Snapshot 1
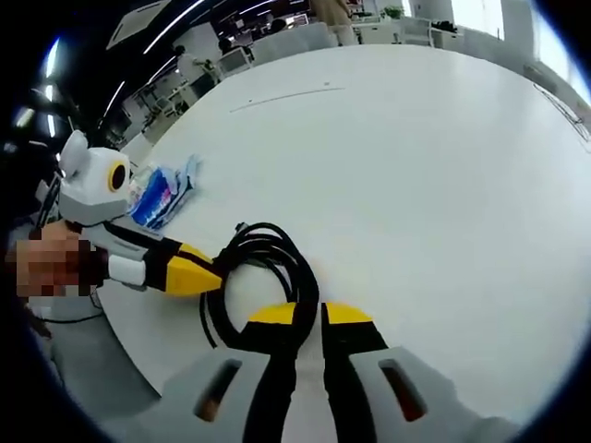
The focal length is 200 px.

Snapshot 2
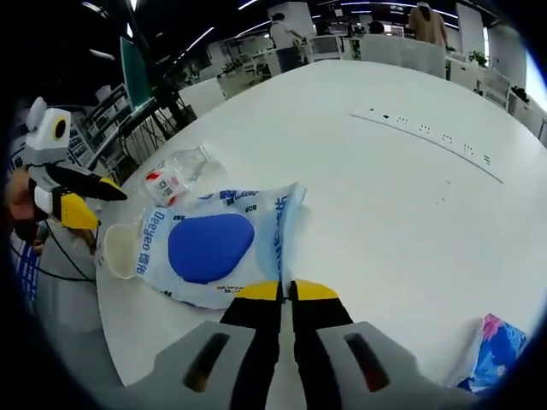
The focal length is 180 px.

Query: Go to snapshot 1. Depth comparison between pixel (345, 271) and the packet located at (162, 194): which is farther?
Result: packet located at (162, 194)
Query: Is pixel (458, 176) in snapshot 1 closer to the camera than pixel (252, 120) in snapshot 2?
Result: Yes
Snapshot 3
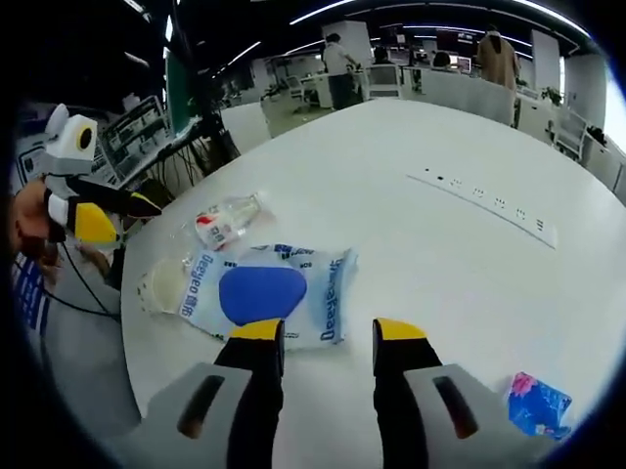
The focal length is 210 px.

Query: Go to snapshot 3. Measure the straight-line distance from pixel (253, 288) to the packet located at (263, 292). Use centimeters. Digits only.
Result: 1.5
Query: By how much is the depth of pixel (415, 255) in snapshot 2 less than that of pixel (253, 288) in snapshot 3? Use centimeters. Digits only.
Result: 9.7
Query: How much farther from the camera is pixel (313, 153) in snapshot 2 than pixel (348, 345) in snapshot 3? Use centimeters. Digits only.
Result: 6.4
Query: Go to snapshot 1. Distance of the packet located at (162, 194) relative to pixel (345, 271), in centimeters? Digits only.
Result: 31.3
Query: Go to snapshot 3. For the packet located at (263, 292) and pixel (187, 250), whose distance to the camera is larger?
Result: pixel (187, 250)
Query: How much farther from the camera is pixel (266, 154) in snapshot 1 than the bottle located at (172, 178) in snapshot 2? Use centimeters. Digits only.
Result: 4.5
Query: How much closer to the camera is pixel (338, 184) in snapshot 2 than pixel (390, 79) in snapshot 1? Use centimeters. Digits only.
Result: 12.5
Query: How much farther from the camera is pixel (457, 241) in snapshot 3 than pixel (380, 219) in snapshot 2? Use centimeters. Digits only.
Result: 6.8
